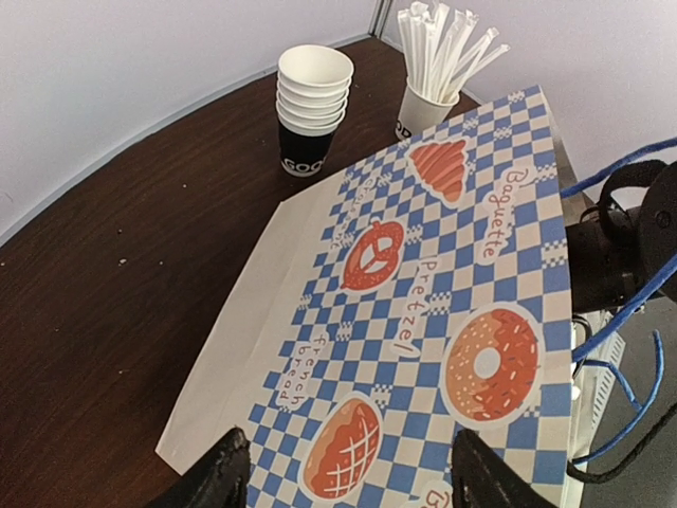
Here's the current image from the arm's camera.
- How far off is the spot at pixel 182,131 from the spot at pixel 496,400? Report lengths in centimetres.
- 57.1 centimetres
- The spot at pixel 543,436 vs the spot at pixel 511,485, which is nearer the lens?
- the spot at pixel 511,485
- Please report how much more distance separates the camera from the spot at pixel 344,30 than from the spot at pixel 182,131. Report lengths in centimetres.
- 21.2 centimetres
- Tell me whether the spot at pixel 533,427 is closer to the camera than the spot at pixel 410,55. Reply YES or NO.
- YES
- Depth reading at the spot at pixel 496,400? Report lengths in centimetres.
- 12.7 centimetres
